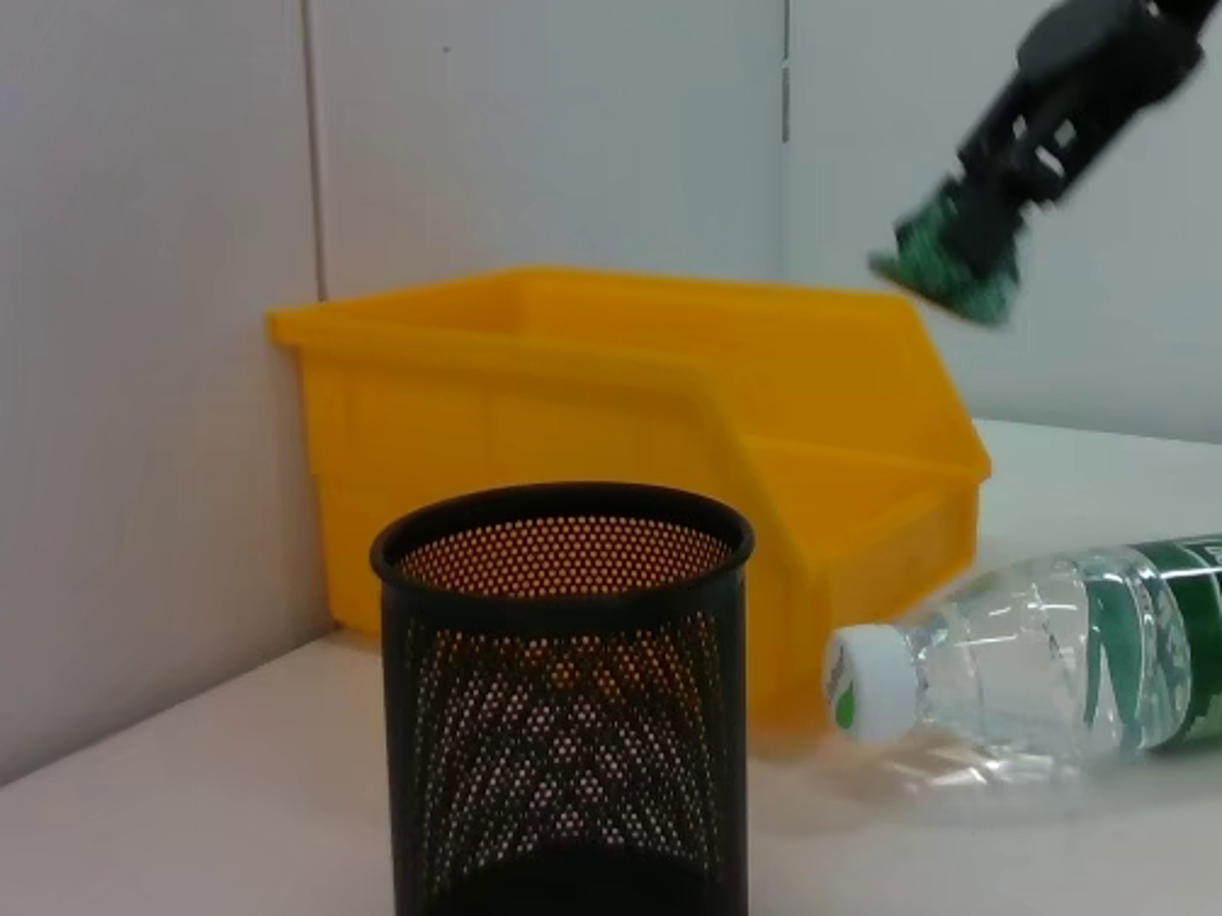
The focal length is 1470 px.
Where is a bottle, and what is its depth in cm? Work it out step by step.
Position in the image: (1104, 649)
Edge pixels: (1100, 551), (1133, 752)
Apparent size = √((1133 − 1100)² + (752 − 551)²) = 204 px
True size ≈ 5.8 cm
Distance from the camera = focal length × true size ÷ apparent size = 1470 × 5.8 ÷ 204 = 41.8 cm
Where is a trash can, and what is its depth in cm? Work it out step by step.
Position in the image: (564, 623)
Edge pixels: (387, 711), (744, 711)
Apparent size = 744 − 387 = 357 px
True size ≈ 7.6 cm
Distance from the camera = focal length × true size ÷ apparent size = 1470 × 7.6 ÷ 357 = 31.3 cm
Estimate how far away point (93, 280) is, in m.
0.456
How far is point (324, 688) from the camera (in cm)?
50.7
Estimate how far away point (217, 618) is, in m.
0.514
